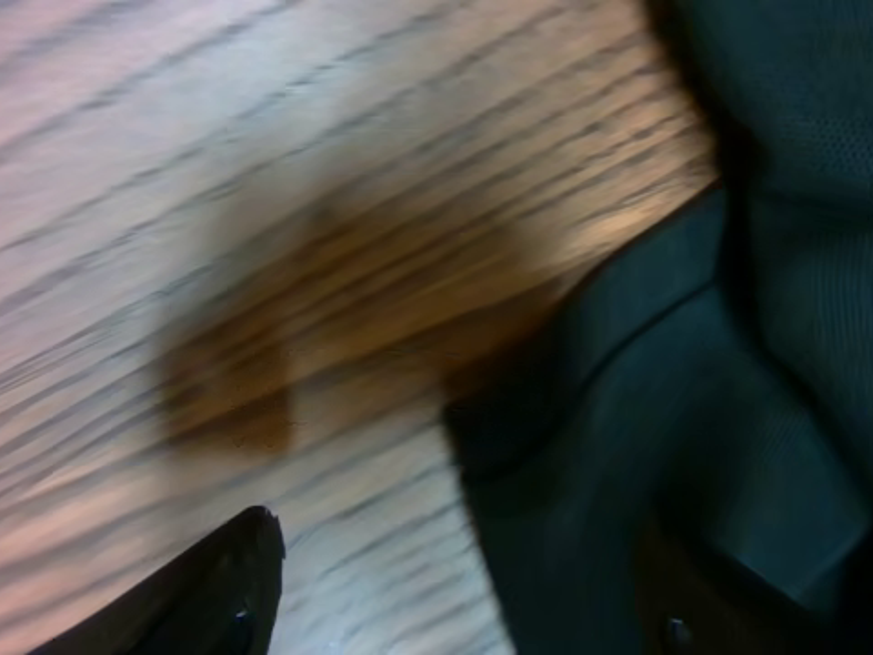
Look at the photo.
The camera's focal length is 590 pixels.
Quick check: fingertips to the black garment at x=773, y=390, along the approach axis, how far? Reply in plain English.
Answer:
I'd say 0.9 inches.
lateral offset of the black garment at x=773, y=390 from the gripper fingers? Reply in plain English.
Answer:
Should be 2.4 inches right.
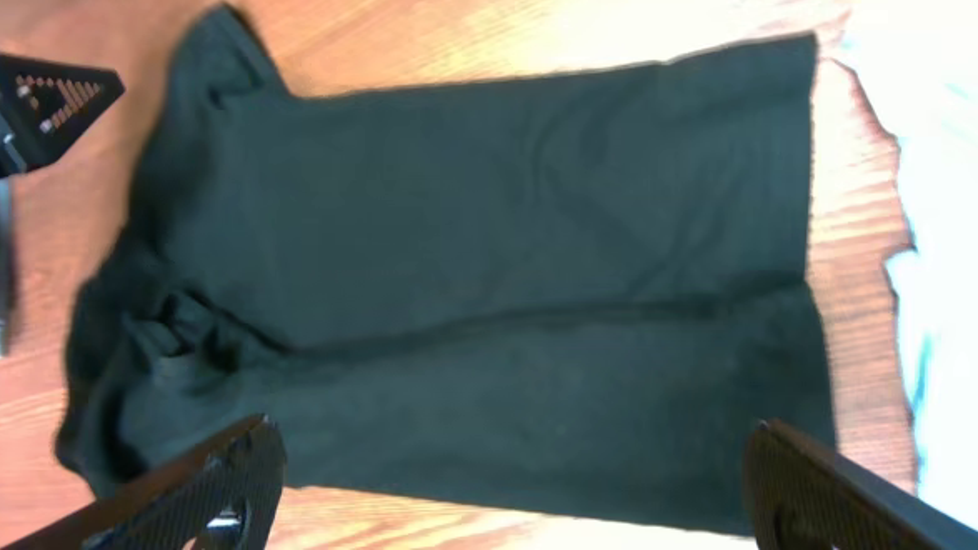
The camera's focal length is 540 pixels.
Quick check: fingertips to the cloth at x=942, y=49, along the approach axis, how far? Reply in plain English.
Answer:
I'd say 8.6 inches.
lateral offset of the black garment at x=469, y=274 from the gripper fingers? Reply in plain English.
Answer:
Should be 1.2 inches left.
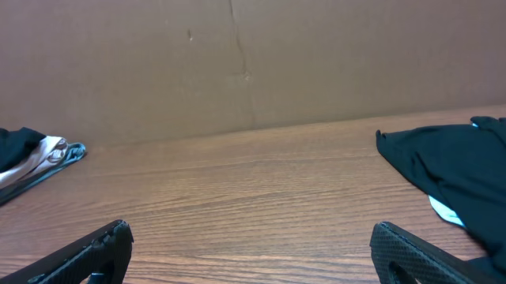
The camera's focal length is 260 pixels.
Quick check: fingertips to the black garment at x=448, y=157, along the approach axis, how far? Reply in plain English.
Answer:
I'd say 10.3 inches.
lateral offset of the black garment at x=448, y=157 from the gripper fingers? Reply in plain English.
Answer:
Should be 11.5 inches right.
